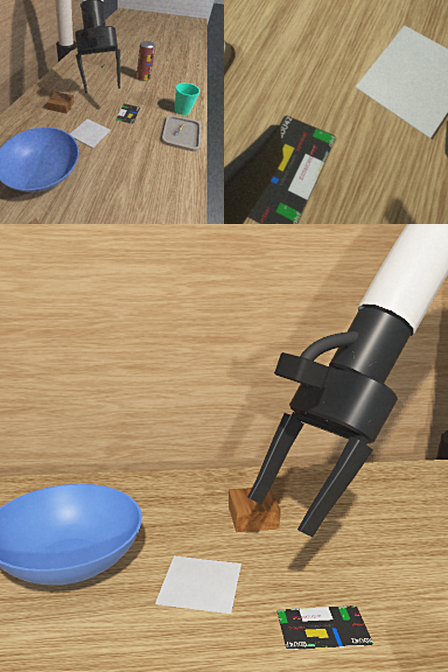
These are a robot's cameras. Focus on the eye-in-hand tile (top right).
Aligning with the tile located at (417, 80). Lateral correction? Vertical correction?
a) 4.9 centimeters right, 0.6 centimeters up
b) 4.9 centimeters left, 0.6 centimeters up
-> a)
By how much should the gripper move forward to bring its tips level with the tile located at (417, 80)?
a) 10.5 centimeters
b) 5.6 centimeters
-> a)
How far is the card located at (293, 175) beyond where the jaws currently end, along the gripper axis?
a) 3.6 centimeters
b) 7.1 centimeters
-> b)
